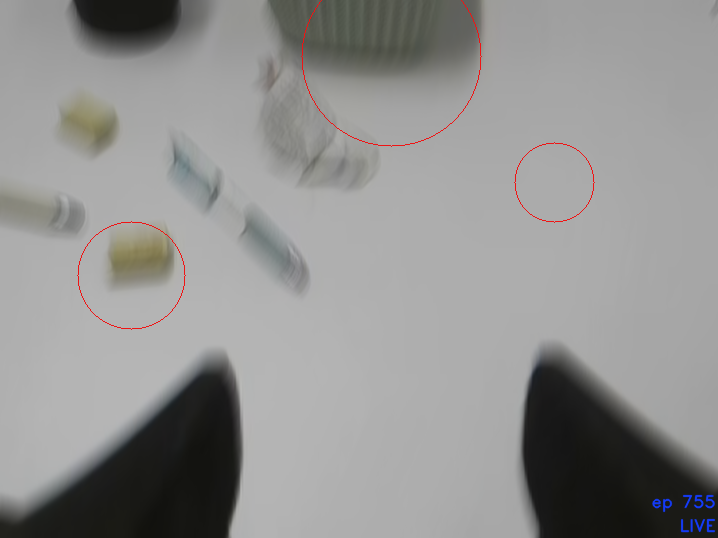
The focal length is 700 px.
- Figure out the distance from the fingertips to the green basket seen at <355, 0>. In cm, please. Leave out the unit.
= 41.9
